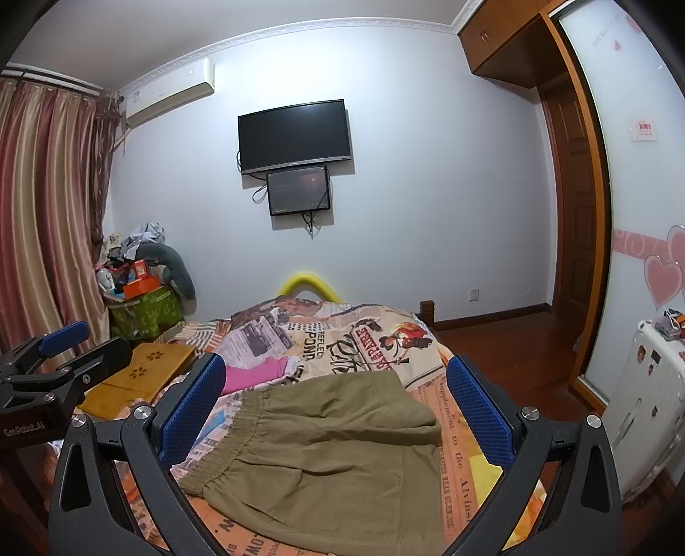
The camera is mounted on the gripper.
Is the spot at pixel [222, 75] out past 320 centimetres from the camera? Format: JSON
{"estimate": false}
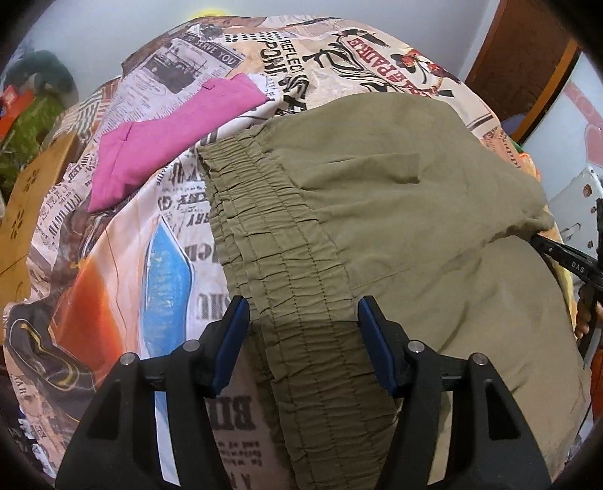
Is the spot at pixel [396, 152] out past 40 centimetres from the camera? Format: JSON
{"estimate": false}
